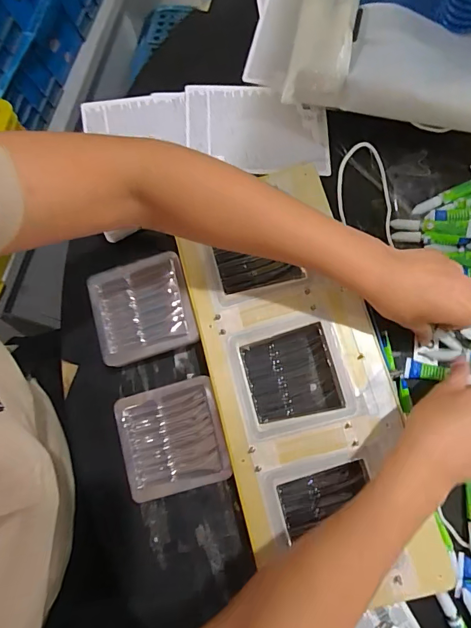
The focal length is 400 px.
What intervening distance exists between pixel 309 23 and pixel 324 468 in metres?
0.450

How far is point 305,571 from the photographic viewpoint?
29.1 cm

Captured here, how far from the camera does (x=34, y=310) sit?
75.5 centimetres

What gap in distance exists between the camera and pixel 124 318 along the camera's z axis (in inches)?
17.13

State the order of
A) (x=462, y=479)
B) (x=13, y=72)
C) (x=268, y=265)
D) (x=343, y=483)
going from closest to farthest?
(x=462, y=479) → (x=343, y=483) → (x=268, y=265) → (x=13, y=72)

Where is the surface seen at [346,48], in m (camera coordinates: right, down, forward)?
(0.110, -0.262, 0.395)

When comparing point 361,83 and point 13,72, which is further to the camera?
point 13,72

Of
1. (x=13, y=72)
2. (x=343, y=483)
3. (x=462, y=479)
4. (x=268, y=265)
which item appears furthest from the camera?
(x=13, y=72)

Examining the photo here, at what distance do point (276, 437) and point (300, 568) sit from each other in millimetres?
115

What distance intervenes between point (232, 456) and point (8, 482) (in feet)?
0.635

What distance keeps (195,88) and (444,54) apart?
26.6 centimetres

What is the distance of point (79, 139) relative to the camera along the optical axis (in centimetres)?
28.8

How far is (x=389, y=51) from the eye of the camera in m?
0.395

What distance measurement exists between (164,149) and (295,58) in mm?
210

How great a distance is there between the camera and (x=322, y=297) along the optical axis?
15.97 inches

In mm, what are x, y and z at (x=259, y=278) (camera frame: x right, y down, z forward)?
(25, -38, 426)

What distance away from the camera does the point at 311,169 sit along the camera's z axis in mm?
430

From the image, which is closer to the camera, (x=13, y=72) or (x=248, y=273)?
(x=248, y=273)

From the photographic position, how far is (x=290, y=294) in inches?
16.11

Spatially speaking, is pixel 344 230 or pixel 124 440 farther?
pixel 124 440

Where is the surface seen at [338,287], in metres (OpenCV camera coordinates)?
(0.104, -0.026, 0.405)

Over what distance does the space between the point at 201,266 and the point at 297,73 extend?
22.2 centimetres

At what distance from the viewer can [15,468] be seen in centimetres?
28.0
